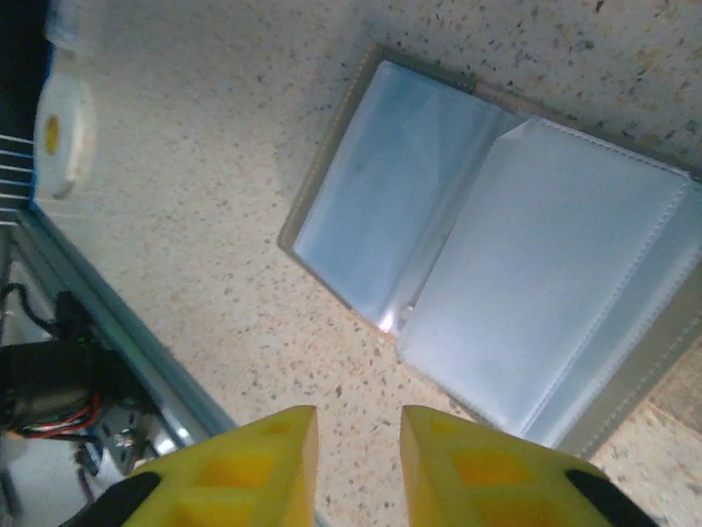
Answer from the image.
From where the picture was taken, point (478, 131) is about 15.0 cm away.
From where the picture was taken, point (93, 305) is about 39.1 cm away.
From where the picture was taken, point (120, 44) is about 36.3 cm away.
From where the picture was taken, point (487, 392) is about 14.8 cm away.
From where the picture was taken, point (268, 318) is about 23.6 cm away.
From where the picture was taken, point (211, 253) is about 27.2 cm away.
